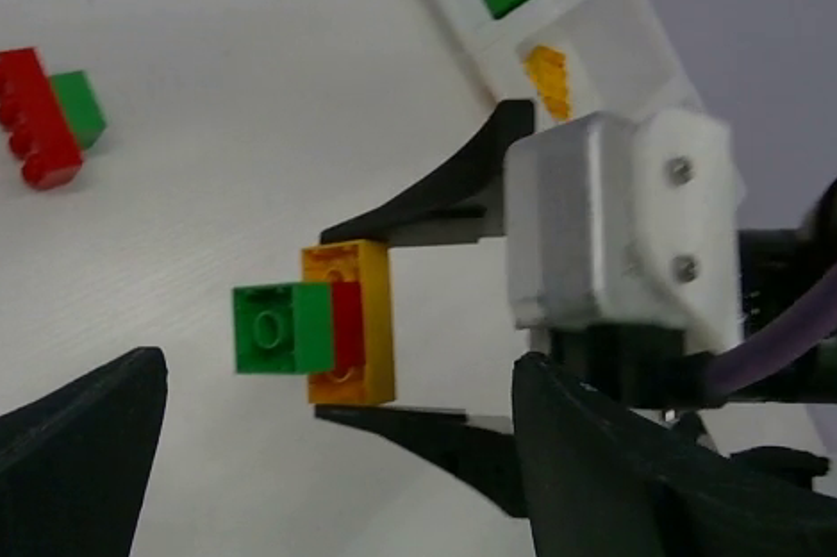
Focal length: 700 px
which farther the red lego at 18,86 vs the green brick at 284,320	The red lego
distance between the green brick at 284,320 and the red lego at 18,86	19.8 cm
the green brick at 284,320 breadth	3.6 cm
the red lego at 18,86 tip-to-tip length	6.7 cm
